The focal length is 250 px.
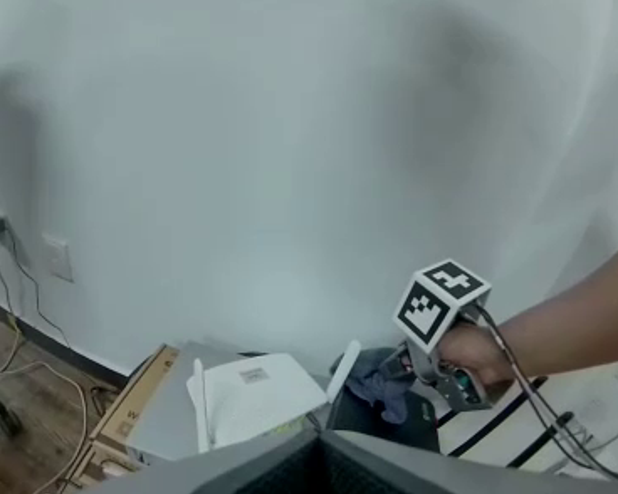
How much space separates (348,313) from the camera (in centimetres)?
43.3

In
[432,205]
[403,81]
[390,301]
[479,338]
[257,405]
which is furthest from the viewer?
[390,301]

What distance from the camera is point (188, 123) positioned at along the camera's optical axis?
1.198 ft

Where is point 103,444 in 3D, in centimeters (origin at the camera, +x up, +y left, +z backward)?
(-24.5, 28.4, -21.8)

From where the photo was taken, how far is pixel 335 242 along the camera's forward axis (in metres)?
0.401

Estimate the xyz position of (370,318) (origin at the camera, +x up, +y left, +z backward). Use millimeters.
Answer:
(-126, -110, -431)

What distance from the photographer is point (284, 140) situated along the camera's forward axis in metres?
0.364

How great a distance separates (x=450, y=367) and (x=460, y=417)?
0.160 metres

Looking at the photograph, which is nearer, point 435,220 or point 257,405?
point 257,405

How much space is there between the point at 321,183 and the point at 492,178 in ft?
0.866

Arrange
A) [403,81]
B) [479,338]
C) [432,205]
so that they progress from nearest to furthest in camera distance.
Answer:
[479,338]
[403,81]
[432,205]

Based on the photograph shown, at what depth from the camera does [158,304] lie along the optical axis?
465 millimetres

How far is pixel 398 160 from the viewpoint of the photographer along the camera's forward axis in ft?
1.171

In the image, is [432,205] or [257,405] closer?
[257,405]

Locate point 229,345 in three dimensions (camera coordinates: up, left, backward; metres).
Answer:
(-0.195, 0.166, -0.476)

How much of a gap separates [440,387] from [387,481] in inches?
9.39

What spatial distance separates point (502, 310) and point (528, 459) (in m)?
0.294

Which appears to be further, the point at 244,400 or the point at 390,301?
the point at 390,301

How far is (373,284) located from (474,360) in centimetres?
21.6

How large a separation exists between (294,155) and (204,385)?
319 millimetres

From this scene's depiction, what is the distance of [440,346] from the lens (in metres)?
0.234

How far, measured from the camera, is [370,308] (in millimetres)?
426

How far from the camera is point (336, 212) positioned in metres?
0.387
